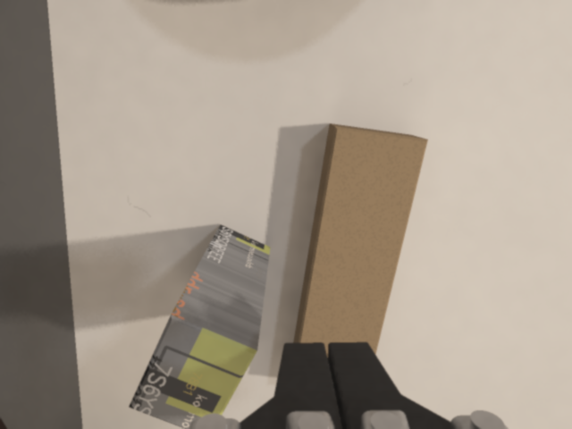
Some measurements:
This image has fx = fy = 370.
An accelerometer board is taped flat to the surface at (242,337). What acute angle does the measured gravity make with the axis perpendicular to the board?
90 deg
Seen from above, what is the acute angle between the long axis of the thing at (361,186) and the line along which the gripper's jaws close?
82 deg
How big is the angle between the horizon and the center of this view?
73 deg
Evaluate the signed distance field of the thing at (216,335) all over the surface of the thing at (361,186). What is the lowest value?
16mm
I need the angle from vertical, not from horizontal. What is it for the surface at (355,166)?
90 deg
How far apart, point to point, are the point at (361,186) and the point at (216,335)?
71mm
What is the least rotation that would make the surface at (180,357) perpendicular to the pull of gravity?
0 deg
